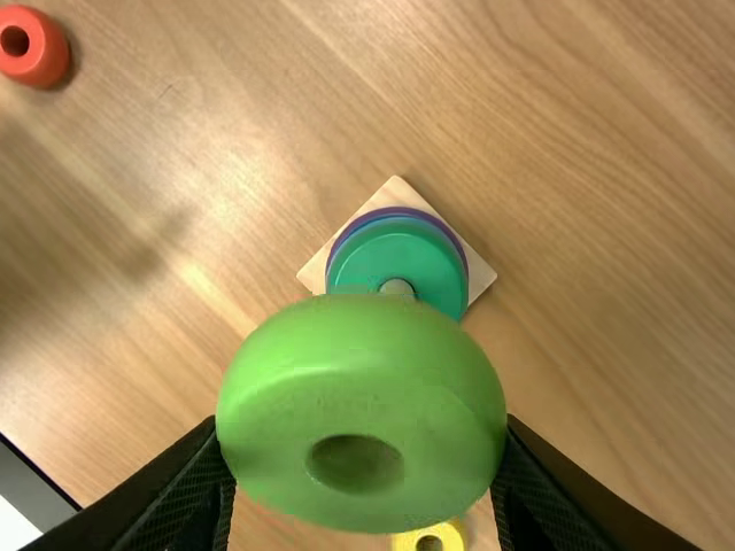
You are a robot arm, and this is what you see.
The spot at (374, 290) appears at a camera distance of 18.0 cm.
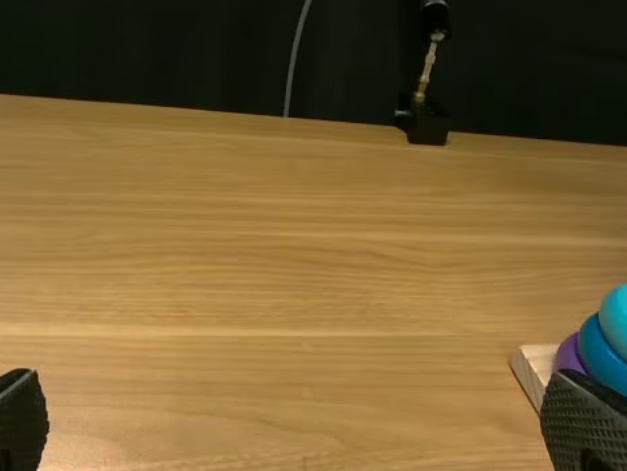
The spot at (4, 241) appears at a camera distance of 34.5 cm.
